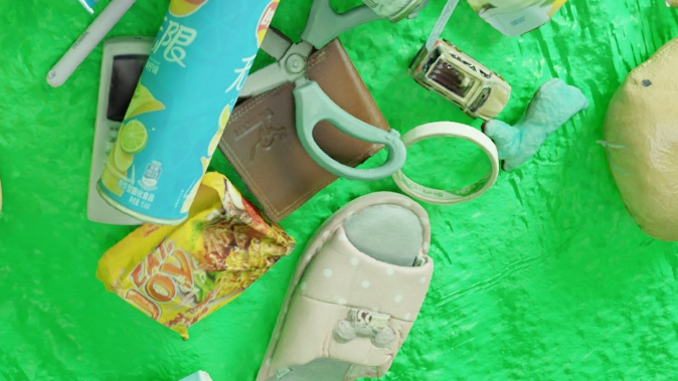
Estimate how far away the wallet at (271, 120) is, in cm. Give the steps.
Edges: (238, 175), (367, 88)
True size ≈ 12.1 cm
Size in pixels = sqrt((367 - 238)^2 + (175 - 88)^2) = 156 px
Focal length ≈ 920 px
Distance from the camera = focal length * true size / size in pixels = 920 * 12.1 / 156 = 71.4 cm
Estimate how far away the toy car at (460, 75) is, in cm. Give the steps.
Edges: (418, 51), (503, 109)
True size ≈ 8.1 cm
Size in pixels = sqrt((503 - 418)^2 + (109 - 51)^2) = 103 px
Distance from the camera = focal length * true size / size in pixels = 920 * 8.1 / 103 = 72.3 cm
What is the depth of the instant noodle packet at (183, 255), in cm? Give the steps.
Edges: (131, 305), (254, 204)
True size ≈ 12.5 cm
Size in pixels = sqrt((254 - 131)^2 + (305 - 204)^2) = 159 px
Distance from the camera = focal length * true size / size in pixels = 920 * 12.5 / 159 = 72.3 cm
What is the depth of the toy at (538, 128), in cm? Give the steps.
Edges: (498, 157), (588, 98)
True size ≈ 8.8 cm
Size in pixels = sqrt((588 - 498)^2 + (157 - 98)^2) = 108 px
Distance from the camera = focal length * true size / size in pixels = 920 * 8.8 / 108 = 75.0 cm
